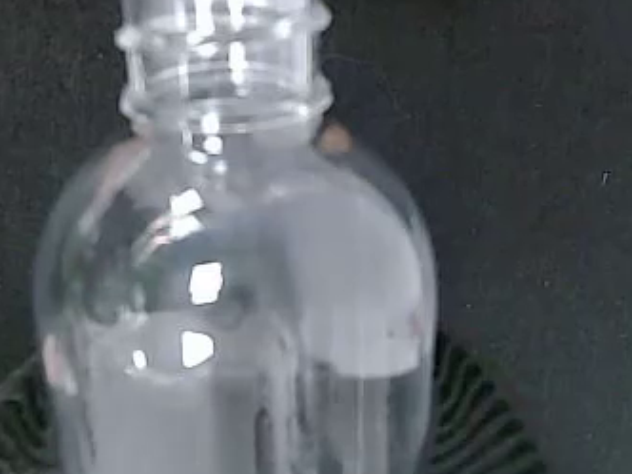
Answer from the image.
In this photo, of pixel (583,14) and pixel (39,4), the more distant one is pixel (583,14).
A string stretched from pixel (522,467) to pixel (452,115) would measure 13.5 centimeters.
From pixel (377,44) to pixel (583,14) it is 5.7 centimeters.
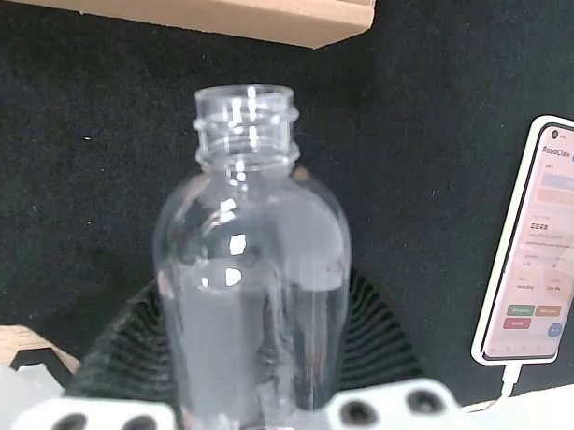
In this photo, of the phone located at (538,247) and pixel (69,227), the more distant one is the phone located at (538,247).
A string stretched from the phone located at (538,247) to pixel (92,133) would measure 26.4 centimeters.
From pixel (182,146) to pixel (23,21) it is 7.6 centimeters.
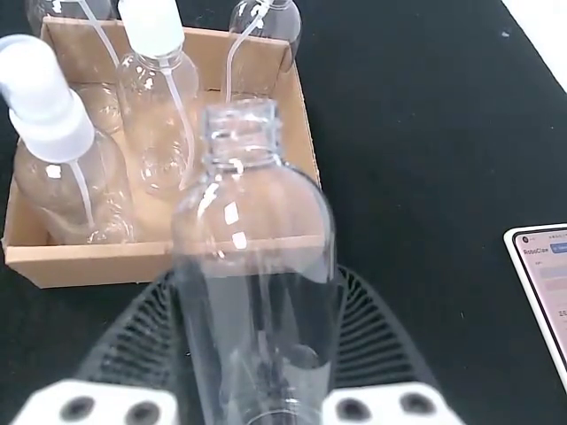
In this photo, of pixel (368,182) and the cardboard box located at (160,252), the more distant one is pixel (368,182).
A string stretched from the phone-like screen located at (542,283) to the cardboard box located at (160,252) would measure 26.9 centimeters.
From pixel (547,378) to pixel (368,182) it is 17.5 centimeters.
